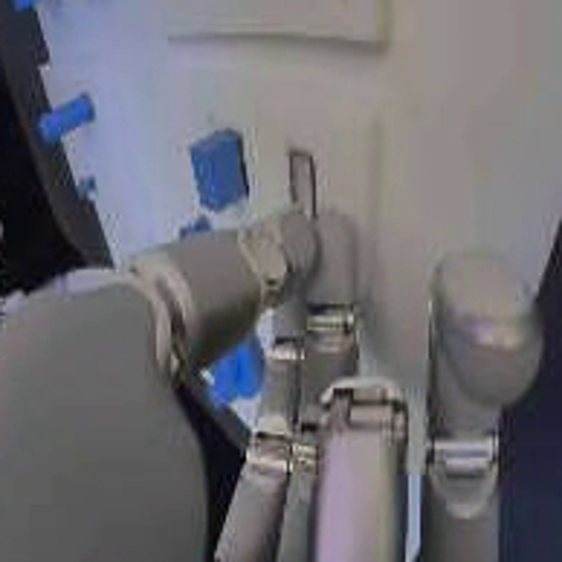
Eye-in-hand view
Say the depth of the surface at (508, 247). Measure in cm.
Around 10.5 centimetres.
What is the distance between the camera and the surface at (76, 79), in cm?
Around 24.9 centimetres.
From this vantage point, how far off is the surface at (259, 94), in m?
Around 0.142 metres.
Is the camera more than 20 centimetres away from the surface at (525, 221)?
No.
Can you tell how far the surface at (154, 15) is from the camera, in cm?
Around 16.2 centimetres.
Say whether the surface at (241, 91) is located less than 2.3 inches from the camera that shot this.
No.
